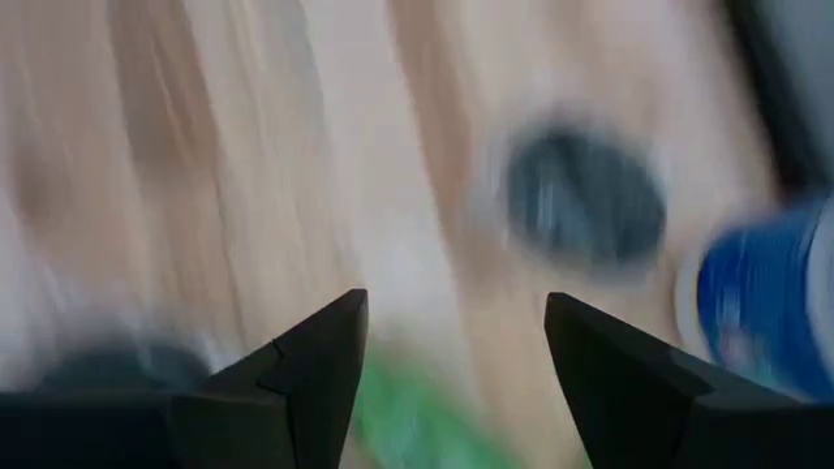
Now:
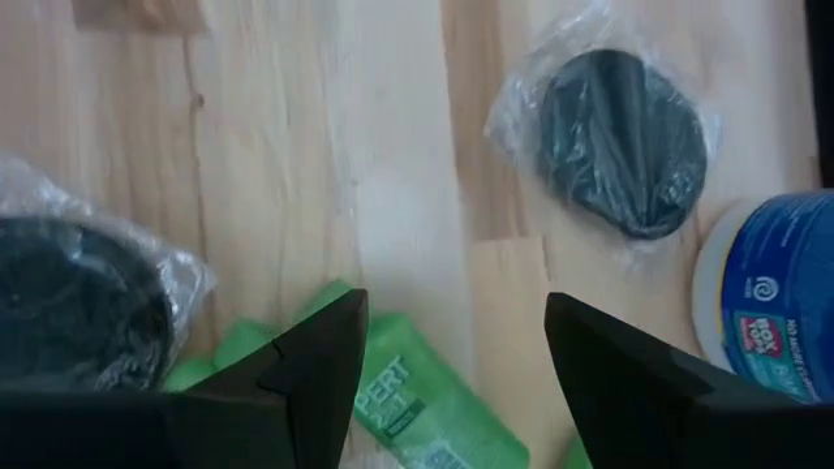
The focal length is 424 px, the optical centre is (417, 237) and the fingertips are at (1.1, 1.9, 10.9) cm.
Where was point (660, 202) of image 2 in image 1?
[626, 231]
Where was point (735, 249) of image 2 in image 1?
[701, 282]
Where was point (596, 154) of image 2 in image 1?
[561, 205]
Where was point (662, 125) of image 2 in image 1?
[615, 179]
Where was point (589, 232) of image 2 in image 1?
[570, 272]
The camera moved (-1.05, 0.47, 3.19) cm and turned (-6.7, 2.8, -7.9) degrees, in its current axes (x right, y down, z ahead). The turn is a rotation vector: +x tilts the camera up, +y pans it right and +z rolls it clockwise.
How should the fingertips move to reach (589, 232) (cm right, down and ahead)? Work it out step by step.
In image 1: (570, 272)
Lens distortion: small
Corrected for the turn = (570, 272) rotated by (6.7, -2.8, 7.9) degrees = (544, 241)
Disparity in x = 544 − 589 = -45 px
Pixels from centre = 544 − 417 = 127 px
Depth = (focal length × move right − pixels from centre × move ahead) ÷ disparity = (424 × (-1.05) − 127 × 3.19) ÷ (-45) = (-445.2 − 405.13) ÷ (-45) = -850.33 ÷ (-45) = 18.9 cm
Right of the camera = (x − centre x) × depth ÷ focal length = (589 − 417) × 18.9 ÷ 424 = 7.7 cm
Down from the camera = (y − centre y) × depth ÷ focal length = (232 − 237) × 18.9 ÷ 424 = -0.2 cm
Offset = (right, down, depth) − fingertips = (7.7, -0.2, 18.9) − (1.1, 1.9, 10.9) = (6.6, -2.1, 8.0) cm
Between the fingers? no
